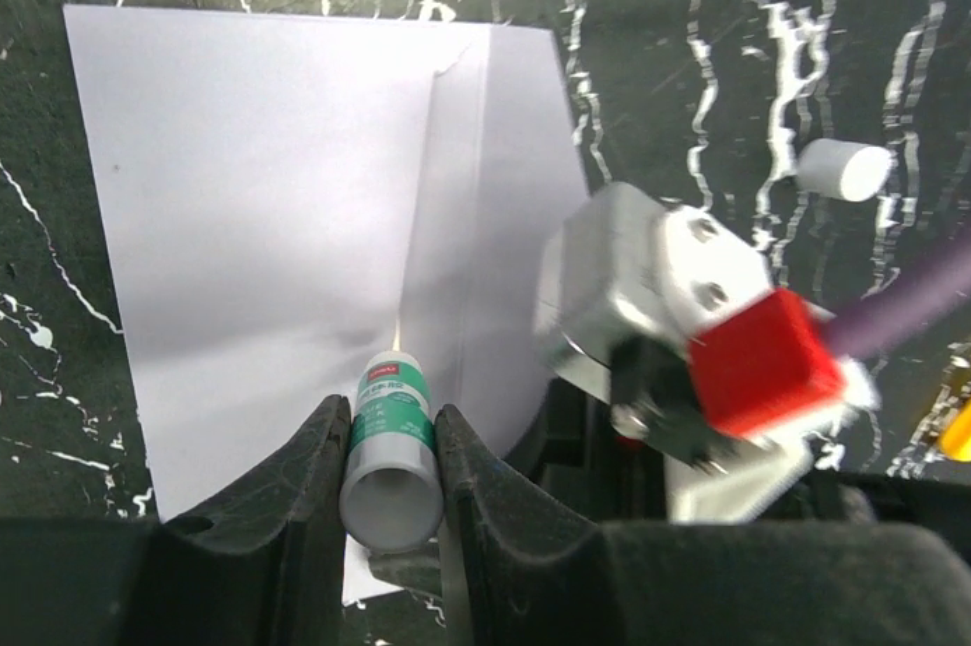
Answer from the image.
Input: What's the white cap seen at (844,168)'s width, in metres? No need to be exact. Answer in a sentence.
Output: The breadth of the white cap seen at (844,168) is about 0.02 metres.
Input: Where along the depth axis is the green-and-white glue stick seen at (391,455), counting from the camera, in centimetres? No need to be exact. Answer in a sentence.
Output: The camera is separated from the green-and-white glue stick seen at (391,455) by 11 centimetres.
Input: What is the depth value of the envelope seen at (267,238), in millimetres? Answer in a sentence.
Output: The camera sees the envelope seen at (267,238) at a depth of 179 millimetres.
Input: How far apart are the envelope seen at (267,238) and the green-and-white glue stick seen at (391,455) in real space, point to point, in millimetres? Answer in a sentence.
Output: A straight line from the envelope seen at (267,238) to the green-and-white glue stick seen at (391,455) would be 93 millimetres long.
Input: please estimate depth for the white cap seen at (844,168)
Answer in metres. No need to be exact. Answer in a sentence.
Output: Looking through the camera, the white cap seen at (844,168) is about 0.21 metres away.
